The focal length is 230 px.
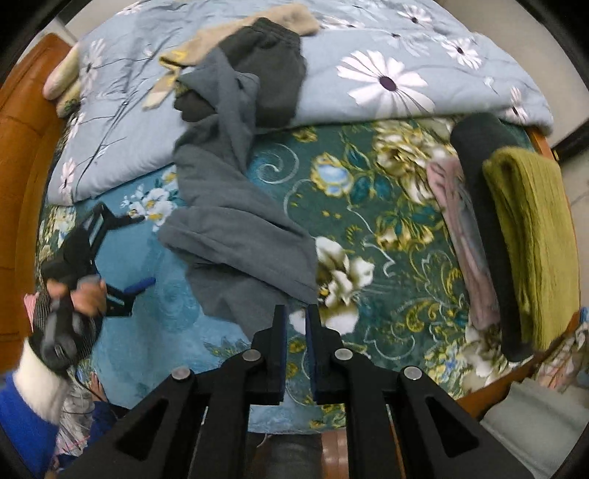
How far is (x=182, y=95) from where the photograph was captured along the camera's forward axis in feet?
1.044

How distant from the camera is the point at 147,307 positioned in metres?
0.390

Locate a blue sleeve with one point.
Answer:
[22, 413]

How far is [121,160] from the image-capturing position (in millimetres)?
422

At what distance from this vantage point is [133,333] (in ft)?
1.269

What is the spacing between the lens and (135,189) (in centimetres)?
44.6

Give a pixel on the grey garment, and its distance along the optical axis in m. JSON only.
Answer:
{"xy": [236, 228], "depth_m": 0.340}

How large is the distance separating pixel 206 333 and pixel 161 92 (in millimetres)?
607

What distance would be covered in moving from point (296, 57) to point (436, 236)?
0.440 m

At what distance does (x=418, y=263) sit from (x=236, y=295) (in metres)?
0.313

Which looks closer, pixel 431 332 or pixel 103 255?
pixel 431 332

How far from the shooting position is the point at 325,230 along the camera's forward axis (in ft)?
1.247

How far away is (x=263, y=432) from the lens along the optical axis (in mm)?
334

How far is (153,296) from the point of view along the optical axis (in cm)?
39.1

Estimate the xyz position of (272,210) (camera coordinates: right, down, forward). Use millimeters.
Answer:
(-35, -69, 372)

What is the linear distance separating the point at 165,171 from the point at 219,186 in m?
0.193

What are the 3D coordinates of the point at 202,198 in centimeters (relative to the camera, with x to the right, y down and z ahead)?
(-15.6, -9.2, 35.9)

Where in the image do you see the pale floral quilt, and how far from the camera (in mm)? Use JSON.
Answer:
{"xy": [368, 74], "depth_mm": 361}

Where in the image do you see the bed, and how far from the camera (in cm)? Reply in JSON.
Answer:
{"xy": [387, 258], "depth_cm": 35.9}
